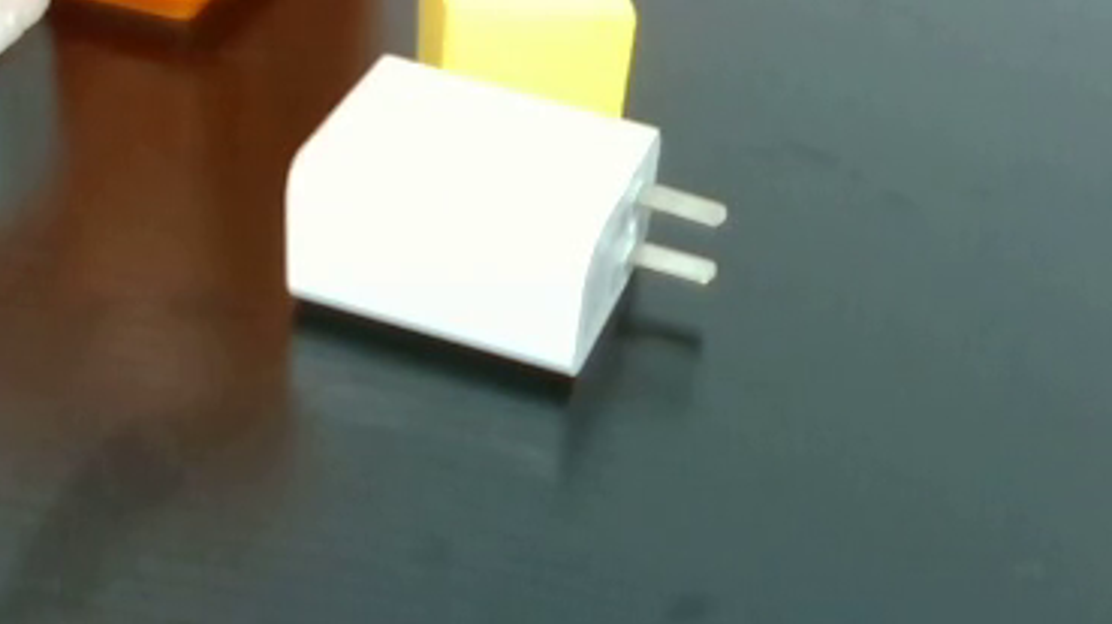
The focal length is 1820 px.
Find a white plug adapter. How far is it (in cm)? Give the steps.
Position in the image: (474, 212)
Endpoints: (293, 165), (709, 277)
Size in the image = √((709 − 293)² + (277 − 165)²) = 431 px
Actual size ≈ 7.8 cm
Distance = focal length × actual size ÷ size in the image = 1820 × 7.8 ÷ 431 = 32.9 cm
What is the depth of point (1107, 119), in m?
0.437
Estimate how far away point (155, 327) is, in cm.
31.5
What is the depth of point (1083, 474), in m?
0.331
